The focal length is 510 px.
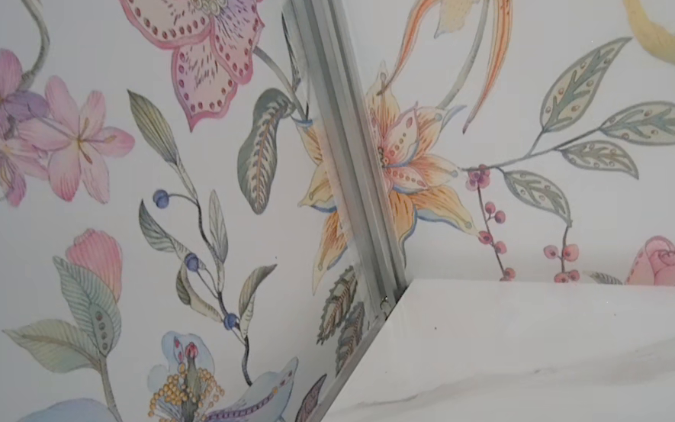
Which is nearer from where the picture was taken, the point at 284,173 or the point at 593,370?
the point at 593,370

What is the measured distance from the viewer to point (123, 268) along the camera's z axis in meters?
0.338

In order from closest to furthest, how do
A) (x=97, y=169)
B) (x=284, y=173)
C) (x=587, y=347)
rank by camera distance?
(x=97, y=169)
(x=587, y=347)
(x=284, y=173)

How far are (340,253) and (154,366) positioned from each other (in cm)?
23.1

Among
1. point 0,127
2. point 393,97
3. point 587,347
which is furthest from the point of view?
point 393,97

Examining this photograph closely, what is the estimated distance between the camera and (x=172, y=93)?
0.376 m

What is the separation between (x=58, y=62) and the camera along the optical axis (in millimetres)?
314

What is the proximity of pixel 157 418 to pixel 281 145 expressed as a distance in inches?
9.04

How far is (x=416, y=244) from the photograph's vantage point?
0.562 metres

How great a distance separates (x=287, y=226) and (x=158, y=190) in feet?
0.435

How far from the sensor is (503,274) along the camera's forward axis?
519 millimetres

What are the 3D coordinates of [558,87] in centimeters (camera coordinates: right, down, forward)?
(18.7, -9.6, 42.6)

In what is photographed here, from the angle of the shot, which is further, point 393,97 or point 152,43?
point 393,97

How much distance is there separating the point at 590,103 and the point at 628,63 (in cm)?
3.8

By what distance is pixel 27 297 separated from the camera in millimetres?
291

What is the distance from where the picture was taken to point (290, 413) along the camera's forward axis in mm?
456

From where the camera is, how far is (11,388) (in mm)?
281

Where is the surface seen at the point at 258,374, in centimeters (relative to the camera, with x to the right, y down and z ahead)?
(-6.4, 13.0, 42.9)

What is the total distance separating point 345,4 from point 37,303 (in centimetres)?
34.6

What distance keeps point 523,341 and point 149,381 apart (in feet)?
0.944

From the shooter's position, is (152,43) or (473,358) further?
(473,358)

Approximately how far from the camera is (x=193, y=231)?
15.10 inches

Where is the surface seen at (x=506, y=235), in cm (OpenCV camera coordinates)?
(17.2, 2.4, 50.2)
